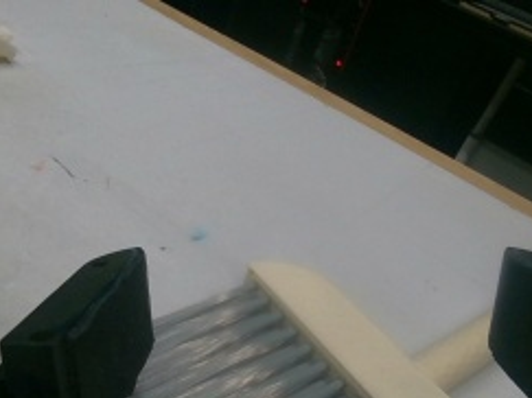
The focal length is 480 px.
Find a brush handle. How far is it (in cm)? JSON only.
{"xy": [449, 361], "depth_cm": 23.4}
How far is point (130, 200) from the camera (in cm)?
25.8
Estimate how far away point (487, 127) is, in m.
1.572
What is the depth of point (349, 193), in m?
0.342
